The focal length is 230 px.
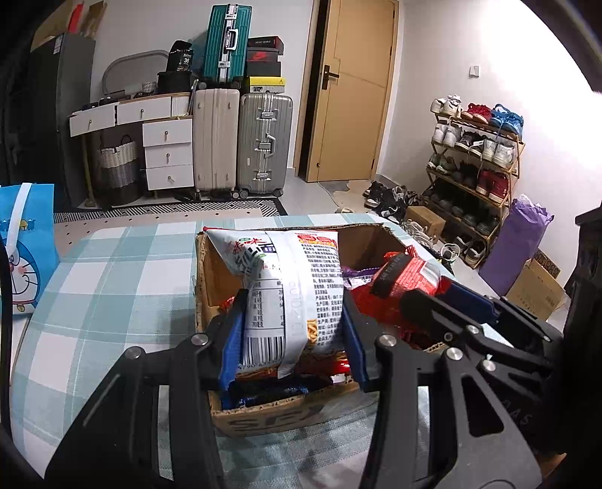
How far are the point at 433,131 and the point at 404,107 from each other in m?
0.65

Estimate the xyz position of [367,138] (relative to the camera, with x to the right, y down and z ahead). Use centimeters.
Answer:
(98.1, -130.4, 279.7)

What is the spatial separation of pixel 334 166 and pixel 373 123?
0.84m

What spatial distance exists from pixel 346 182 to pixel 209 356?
3062 millimetres

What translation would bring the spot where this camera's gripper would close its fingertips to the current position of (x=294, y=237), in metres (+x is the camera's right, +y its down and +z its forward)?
(0.000, -0.034, -0.016)

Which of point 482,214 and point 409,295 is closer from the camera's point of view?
point 409,295

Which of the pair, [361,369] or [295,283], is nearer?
[361,369]

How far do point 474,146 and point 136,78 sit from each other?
3115 mm

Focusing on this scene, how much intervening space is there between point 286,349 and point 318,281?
0.03m

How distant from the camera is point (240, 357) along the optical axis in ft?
0.28

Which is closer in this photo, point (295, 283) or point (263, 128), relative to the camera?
point (295, 283)

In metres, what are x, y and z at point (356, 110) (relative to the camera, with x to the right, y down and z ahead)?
(0.771, -1.553, 2.508)

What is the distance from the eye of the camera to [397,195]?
2.34 meters

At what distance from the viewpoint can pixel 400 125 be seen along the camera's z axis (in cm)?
260.6

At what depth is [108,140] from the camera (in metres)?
1.48

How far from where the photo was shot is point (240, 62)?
1.57 m

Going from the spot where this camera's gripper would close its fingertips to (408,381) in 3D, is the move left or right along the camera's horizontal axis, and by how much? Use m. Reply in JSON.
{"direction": "right", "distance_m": 0.034}

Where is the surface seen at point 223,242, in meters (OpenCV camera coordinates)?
(-0.035, 0.003, 0.110)

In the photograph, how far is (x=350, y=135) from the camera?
2664mm

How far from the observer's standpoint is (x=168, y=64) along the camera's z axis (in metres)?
1.35

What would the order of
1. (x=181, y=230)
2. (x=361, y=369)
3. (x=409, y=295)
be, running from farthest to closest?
1. (x=181, y=230)
2. (x=409, y=295)
3. (x=361, y=369)

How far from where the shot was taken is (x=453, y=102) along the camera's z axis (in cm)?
144.7

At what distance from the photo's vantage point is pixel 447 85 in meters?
1.70

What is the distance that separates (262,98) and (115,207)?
1.62 m

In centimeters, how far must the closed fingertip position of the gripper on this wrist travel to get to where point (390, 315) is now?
8.7

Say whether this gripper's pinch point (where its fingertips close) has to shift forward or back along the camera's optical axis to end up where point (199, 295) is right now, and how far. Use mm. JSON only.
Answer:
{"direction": "forward", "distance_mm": 33}

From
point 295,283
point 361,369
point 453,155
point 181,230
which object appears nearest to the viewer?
point 361,369
